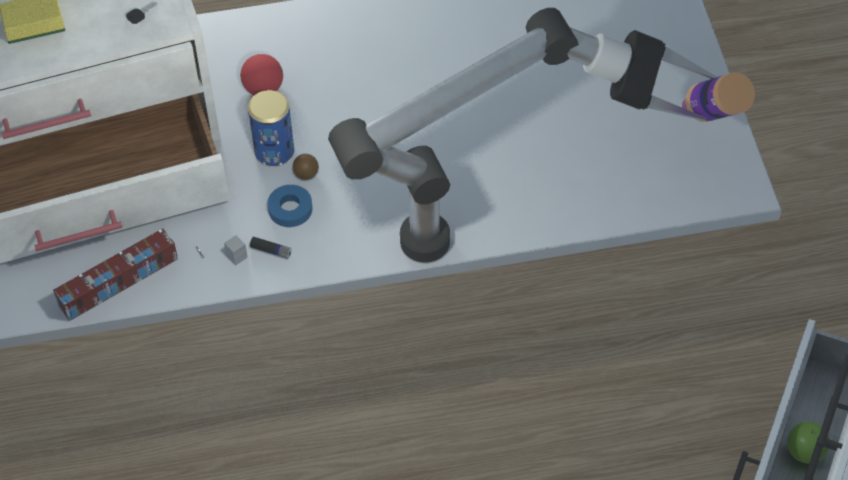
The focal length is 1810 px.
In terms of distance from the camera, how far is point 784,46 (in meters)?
3.890

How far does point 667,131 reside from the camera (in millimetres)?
2990

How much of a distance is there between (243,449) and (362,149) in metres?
0.969

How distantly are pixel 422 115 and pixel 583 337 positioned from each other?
968 millimetres

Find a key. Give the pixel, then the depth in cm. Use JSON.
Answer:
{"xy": [139, 14], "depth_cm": 279.2}

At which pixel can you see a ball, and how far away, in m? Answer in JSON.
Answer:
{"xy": [305, 166], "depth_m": 2.910}

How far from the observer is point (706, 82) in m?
2.841

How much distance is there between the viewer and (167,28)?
2780mm

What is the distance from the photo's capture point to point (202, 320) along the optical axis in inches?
138.22

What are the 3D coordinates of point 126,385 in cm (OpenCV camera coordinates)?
(-56.4, 27.6, 342.9)

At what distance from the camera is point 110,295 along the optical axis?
2811 mm

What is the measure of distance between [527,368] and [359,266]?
69.5 centimetres

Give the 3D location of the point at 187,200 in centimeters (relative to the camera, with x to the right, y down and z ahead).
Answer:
(-37.5, -6.3, 286.7)

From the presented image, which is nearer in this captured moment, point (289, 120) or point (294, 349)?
point (289, 120)

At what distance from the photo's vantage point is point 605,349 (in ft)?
11.352

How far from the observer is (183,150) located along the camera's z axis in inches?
116.54

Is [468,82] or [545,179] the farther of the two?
[545,179]

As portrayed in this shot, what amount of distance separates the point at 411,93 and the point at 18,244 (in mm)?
699
